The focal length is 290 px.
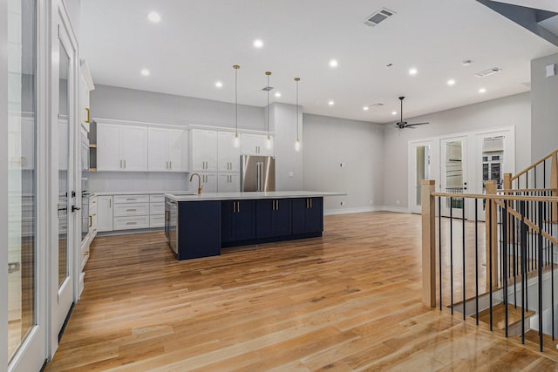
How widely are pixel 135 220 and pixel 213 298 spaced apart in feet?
13.5

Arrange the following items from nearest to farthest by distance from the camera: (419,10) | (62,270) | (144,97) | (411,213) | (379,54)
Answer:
(62,270) → (419,10) → (379,54) → (144,97) → (411,213)

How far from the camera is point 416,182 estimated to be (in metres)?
9.38

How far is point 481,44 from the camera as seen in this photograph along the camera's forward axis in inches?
175

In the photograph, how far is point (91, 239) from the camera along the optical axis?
4938 mm

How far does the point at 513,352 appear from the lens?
186 cm

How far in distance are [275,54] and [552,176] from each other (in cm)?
470

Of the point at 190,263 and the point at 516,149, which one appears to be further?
the point at 516,149

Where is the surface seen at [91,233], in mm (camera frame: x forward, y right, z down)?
(4758, -3085, 791)

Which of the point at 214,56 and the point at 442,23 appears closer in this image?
the point at 442,23

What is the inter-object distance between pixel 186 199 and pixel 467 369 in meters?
3.44

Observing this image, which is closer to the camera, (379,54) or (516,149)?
(379,54)

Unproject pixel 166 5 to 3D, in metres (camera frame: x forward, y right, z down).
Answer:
(3.44, -1.34, -2.15)

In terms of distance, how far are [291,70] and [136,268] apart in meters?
4.23

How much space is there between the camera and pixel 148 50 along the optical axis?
15.1 ft

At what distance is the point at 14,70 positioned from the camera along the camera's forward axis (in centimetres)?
142

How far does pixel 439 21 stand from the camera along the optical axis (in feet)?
12.4

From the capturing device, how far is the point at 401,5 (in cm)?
345

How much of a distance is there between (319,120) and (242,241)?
5.58 metres

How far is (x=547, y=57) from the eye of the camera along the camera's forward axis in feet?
15.9

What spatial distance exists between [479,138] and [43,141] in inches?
358

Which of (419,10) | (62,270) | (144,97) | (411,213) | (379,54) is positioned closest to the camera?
(62,270)

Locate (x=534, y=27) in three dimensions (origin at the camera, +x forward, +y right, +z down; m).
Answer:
(4.08, 3.61, -2.25)
